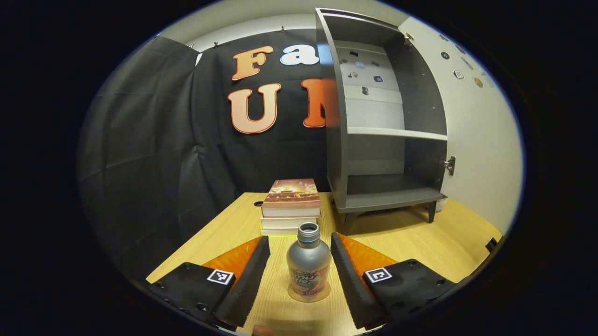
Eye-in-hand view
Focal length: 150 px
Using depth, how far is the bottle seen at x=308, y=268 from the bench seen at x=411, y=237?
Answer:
about 37.8 cm
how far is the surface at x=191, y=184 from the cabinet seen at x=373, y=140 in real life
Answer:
about 100.3 cm
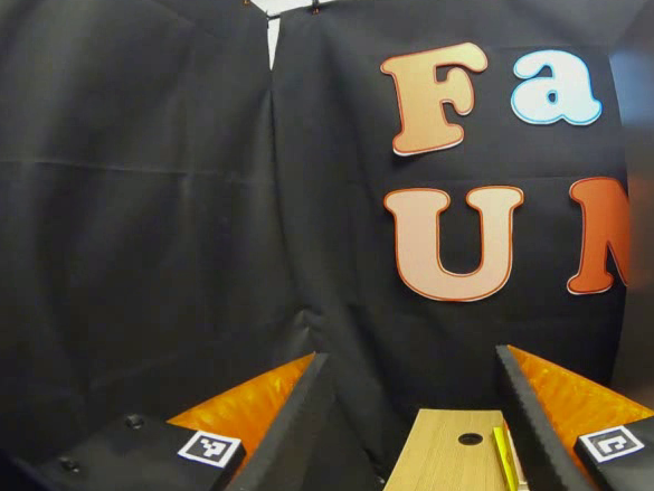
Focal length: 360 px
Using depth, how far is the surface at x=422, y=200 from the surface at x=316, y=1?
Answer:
about 83.1 cm
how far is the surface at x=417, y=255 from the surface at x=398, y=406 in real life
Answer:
about 57.7 cm
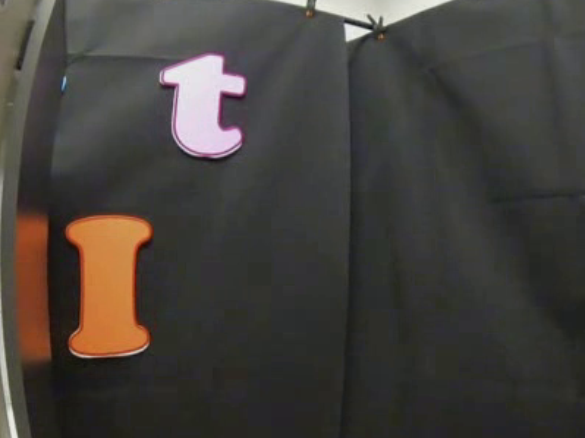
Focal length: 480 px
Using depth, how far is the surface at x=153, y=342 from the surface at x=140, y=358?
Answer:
about 5.0 cm
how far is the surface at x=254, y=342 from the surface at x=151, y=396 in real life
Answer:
about 27.9 cm
